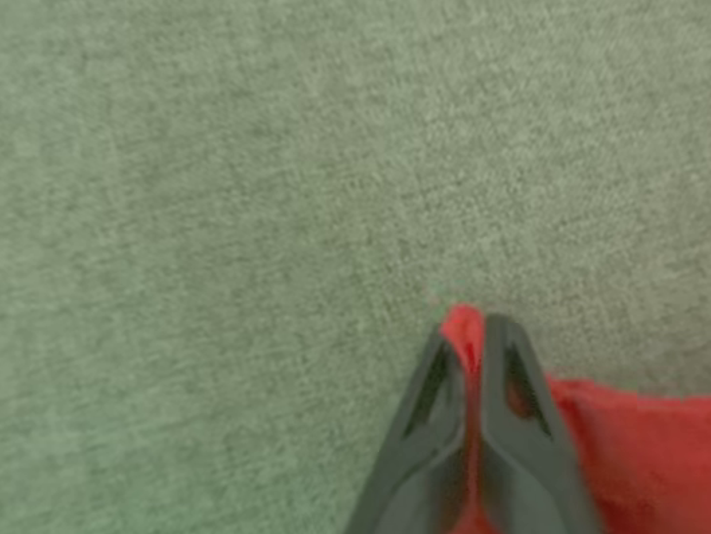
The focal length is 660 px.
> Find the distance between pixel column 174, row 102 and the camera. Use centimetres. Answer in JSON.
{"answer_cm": 10.8}
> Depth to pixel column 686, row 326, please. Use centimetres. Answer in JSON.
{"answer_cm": 9.7}
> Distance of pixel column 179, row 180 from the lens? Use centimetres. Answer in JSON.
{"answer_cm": 10.5}
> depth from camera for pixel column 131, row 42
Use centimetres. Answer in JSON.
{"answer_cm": 11.1}
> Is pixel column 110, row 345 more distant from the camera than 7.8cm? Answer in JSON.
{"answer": true}
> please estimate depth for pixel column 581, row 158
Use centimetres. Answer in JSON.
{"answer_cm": 10.3}
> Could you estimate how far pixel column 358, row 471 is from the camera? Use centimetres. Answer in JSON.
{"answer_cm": 9.5}
